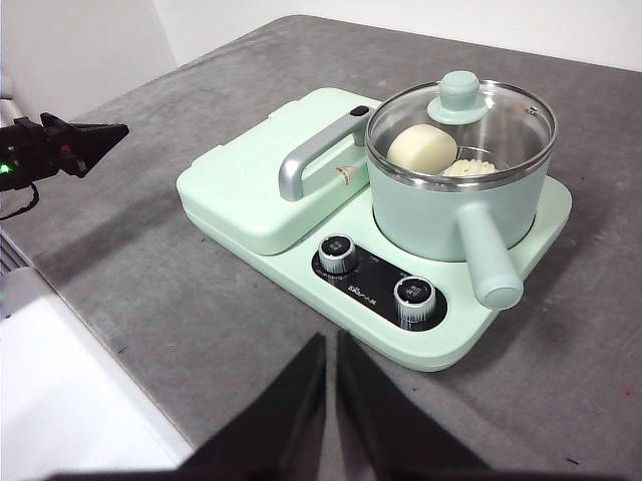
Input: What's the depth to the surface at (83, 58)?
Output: 135.1 cm
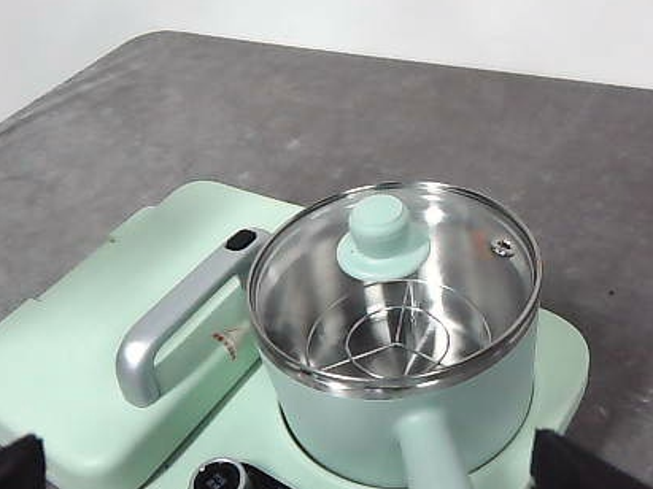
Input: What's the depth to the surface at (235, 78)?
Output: 93.0 cm
